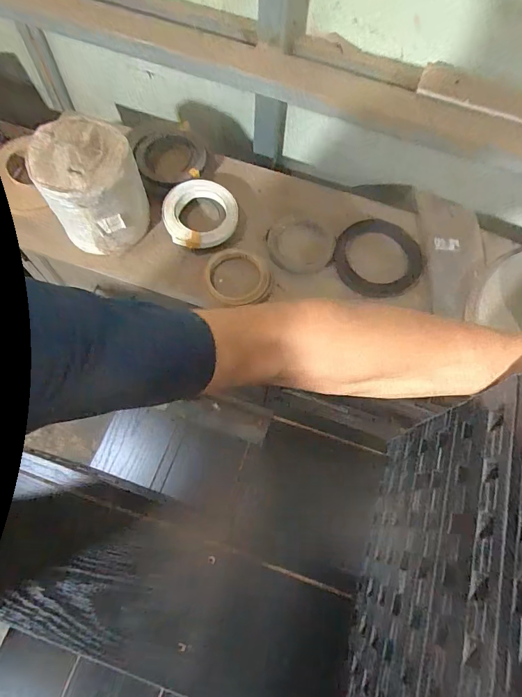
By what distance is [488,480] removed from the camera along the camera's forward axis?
0.923 ft

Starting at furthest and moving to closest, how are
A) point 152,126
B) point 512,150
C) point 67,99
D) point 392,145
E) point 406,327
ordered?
point 67,99, point 152,126, point 392,145, point 512,150, point 406,327

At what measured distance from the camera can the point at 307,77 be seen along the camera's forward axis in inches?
31.20

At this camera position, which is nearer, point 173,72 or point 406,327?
point 406,327

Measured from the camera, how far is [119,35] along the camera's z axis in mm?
816

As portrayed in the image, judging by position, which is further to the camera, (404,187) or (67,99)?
(67,99)

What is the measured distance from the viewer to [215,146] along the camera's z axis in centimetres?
111.5

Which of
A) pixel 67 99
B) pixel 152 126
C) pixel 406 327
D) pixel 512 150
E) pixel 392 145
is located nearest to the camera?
pixel 406 327

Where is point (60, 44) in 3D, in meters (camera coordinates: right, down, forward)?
(-0.503, -0.759, 1.024)

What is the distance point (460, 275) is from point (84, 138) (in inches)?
31.18

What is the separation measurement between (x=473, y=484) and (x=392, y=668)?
0.168m

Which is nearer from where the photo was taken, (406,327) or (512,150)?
(406,327)

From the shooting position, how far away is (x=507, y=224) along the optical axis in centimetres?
101.4

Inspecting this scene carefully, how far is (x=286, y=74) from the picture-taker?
31.71 inches

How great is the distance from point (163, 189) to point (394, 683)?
35.40 inches

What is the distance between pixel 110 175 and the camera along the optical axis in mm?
713

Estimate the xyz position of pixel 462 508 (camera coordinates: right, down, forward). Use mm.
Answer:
(152, 121, 309)

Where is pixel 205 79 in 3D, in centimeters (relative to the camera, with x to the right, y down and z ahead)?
(-11.7, -56.6, 86.2)

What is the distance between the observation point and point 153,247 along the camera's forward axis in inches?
34.64

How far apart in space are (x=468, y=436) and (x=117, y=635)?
0.440 m

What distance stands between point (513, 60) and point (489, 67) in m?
0.043

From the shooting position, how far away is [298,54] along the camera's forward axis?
810 mm

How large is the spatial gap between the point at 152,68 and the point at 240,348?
0.924 metres
